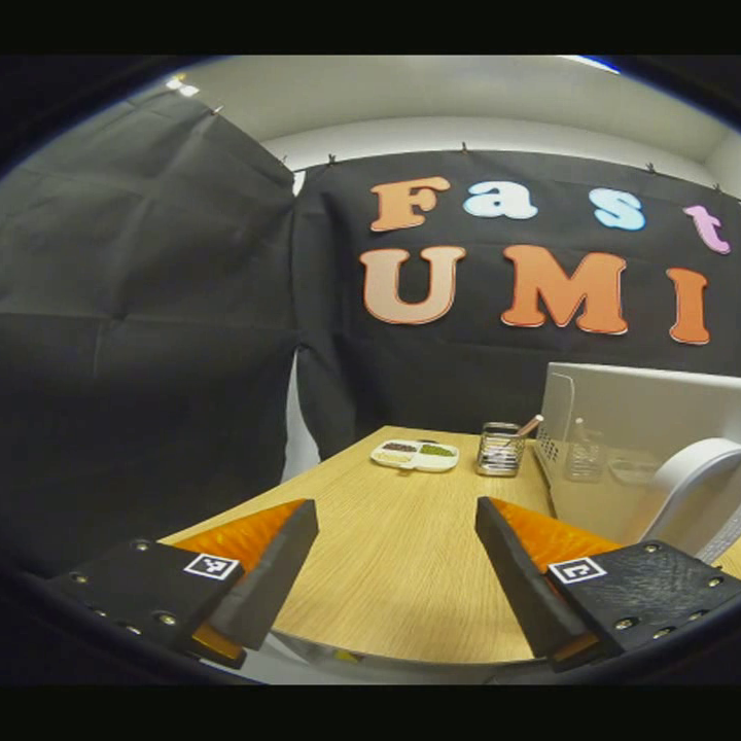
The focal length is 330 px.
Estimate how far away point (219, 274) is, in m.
0.818
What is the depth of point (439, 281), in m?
0.929
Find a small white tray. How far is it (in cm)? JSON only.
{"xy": [396, 459], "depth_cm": 59.9}
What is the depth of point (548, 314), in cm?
82.1
